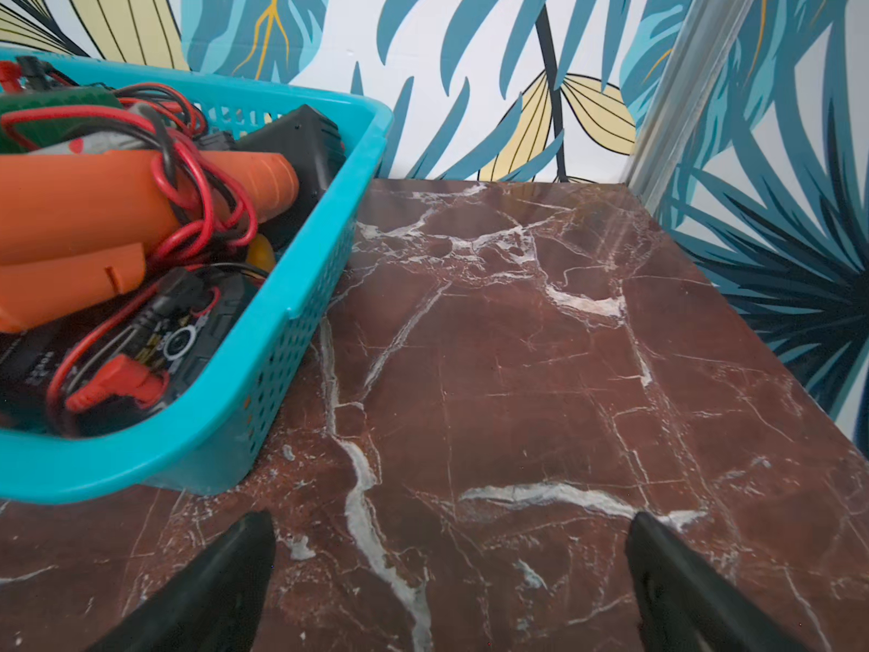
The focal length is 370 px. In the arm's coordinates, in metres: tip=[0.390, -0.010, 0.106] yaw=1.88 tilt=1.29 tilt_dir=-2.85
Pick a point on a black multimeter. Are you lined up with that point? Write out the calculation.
Black multimeter: pixel (169, 338)
Going straight down, the gripper lands at: (428, 614)
Offset right in the picture ≈ -0.105 m
Offset up in the picture ≈ 0.060 m
Picture right, in the arm's axes = (cos(yaw), sin(yaw)) = (cos(1.88), sin(1.88)) = (-0.304, 0.953)
Picture up, in the arm's axes = (-sin(yaw), cos(yaw)) = (-0.953, -0.304)
Move = offset right * picture right + offset up * picture up = -0.105 * (-0.304, 0.953) + 0.060 * (-0.953, -0.304) = (-0.025, -0.118) m
Goal = tip + move = (0.390, -0.010) + (-0.025, -0.118) = (0.365, -0.128) m
Length of the move = sqrt((-0.025)^2 + (-0.118)^2) = 0.121 m
Lined up (within 0.02 m)? 0.121 >= 0.02, so no
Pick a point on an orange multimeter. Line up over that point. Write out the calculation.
Orange multimeter: pixel (45, 226)
Going straight down, the gripper lands at: (428, 614)
Offset right in the picture ≈ -0.118 m
Offset up in the picture ≈ 0.055 m
Picture right, in the arm's axes = (cos(yaw), sin(yaw)) = (cos(1.88), sin(1.88)) = (-0.304, 0.953)
Picture up, in the arm's axes = (-sin(yaw), cos(yaw)) = (-0.953, -0.304)
Move = offset right * picture right + offset up * picture up = -0.118 * (-0.304, 0.953) + 0.055 * (-0.953, -0.304) = (-0.017, -0.129) m
Goal = tip + move = (0.390, -0.010) + (-0.017, -0.129) = (0.373, -0.139) m
Length of the move = sqrt((-0.017)^2 + (-0.129)^2) = 0.130 m
Lined up before the move (within 0.02 m)? 0.130 >= 0.02, so no
